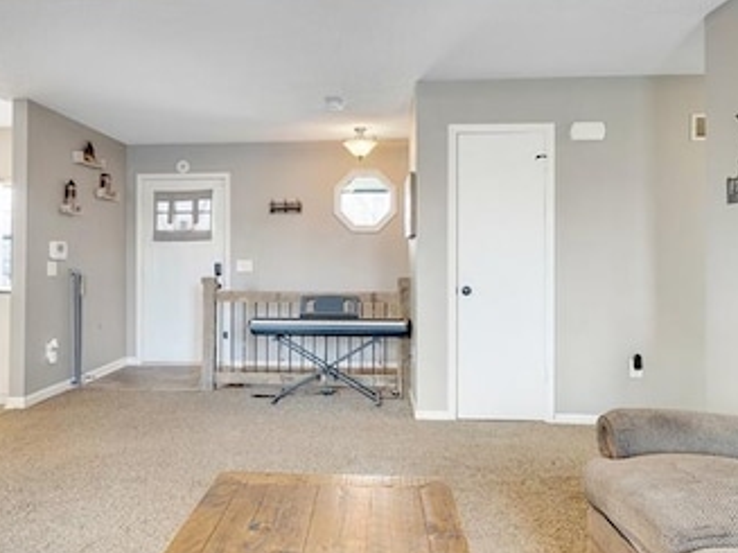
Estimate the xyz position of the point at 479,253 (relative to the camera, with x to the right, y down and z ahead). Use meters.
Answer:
(0.78, -0.17, 4.43)

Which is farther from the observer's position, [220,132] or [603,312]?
[220,132]

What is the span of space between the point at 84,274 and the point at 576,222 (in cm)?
441

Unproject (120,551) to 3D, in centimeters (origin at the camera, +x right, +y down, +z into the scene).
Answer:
(-100, 110, 234)

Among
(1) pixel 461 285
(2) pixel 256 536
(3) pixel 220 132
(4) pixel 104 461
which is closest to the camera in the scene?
(2) pixel 256 536

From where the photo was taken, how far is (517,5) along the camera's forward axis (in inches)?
120

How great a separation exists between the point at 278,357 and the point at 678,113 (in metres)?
3.87

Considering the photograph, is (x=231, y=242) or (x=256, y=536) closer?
(x=256, y=536)

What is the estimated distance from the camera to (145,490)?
2.96 meters

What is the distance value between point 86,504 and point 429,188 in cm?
299

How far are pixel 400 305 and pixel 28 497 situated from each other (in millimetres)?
3240

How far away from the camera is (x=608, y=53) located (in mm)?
3895

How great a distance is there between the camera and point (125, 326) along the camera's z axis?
21.3 ft

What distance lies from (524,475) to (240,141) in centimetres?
459

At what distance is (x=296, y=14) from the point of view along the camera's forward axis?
9.98ft

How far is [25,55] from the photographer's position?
11.5 ft

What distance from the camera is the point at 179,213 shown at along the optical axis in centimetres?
657

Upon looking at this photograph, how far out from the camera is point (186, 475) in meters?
3.20

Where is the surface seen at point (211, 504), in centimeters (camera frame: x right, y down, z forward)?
(-50, 71, 185)

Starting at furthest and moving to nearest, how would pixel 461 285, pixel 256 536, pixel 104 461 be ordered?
pixel 461 285 > pixel 104 461 > pixel 256 536

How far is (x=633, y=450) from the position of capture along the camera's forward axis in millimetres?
2234

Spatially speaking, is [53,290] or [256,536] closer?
[256,536]

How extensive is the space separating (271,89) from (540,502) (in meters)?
3.28
